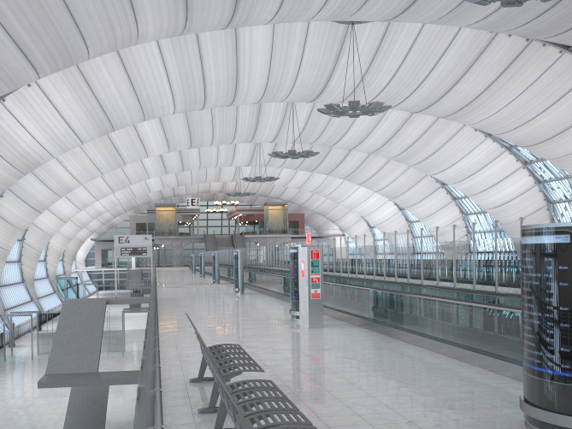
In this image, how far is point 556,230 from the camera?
652 centimetres

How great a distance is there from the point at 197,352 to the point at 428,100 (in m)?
39.7

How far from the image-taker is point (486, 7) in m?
32.4

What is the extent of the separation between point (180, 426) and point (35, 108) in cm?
3764

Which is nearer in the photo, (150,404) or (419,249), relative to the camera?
(150,404)

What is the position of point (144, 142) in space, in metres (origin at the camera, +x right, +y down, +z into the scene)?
(-11.68, -5.96, 62.90)

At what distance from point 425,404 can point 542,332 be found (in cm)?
196

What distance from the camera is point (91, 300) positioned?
29.8m

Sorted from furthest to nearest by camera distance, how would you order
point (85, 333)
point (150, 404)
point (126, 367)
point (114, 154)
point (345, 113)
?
point (114, 154), point (126, 367), point (345, 113), point (85, 333), point (150, 404)

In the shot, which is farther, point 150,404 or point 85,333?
point 85,333

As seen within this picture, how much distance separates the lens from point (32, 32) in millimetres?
26610

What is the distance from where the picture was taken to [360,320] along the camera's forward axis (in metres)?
16.9

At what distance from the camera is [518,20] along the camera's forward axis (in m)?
33.7

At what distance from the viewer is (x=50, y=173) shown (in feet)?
199

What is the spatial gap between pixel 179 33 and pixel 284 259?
11457mm

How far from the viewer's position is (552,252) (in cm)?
655

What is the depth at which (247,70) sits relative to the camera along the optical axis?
44.9 meters

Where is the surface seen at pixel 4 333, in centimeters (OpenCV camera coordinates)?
(-1845, 782, 4896)

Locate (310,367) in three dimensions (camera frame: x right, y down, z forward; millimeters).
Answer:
(360, 2230, 10925)

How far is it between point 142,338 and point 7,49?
37.8 m

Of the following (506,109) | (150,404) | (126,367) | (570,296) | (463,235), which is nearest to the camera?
(150,404)

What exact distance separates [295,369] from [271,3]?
22.3 metres

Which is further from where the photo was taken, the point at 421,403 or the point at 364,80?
the point at 364,80
